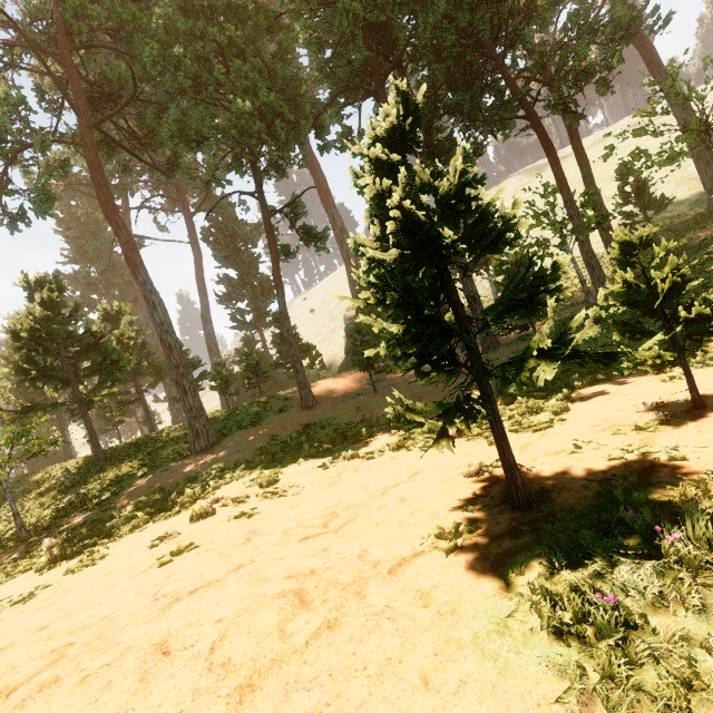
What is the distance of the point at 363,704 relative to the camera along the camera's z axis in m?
2.83

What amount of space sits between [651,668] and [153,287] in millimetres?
19702

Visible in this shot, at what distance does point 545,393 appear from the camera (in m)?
11.4

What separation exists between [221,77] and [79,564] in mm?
18827

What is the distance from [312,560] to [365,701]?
244 centimetres

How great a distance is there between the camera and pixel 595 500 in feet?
14.2

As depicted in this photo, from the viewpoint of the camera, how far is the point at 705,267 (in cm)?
1520

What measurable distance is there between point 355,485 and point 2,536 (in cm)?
1593

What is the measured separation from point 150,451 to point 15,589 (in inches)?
416

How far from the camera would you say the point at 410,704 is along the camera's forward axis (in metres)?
2.74

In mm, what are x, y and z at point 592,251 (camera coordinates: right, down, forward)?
(11979, -5353, 18125)

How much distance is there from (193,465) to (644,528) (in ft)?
50.0

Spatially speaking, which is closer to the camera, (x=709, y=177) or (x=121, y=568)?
(x=121, y=568)

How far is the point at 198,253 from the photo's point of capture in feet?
121

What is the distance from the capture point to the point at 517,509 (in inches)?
202

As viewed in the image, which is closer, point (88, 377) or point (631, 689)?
point (631, 689)

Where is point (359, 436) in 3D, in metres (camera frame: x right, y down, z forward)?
(0.10, 2.92, 13.05)

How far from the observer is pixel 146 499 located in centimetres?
1283

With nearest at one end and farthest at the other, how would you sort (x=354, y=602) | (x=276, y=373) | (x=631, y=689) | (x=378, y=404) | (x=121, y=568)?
(x=631, y=689)
(x=354, y=602)
(x=121, y=568)
(x=378, y=404)
(x=276, y=373)

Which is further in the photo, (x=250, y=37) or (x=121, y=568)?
(x=250, y=37)

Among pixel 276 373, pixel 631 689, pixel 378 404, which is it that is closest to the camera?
pixel 631 689

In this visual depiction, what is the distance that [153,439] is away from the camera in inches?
822

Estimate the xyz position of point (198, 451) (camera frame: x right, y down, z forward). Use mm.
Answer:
(-7400, 4471, 16734)
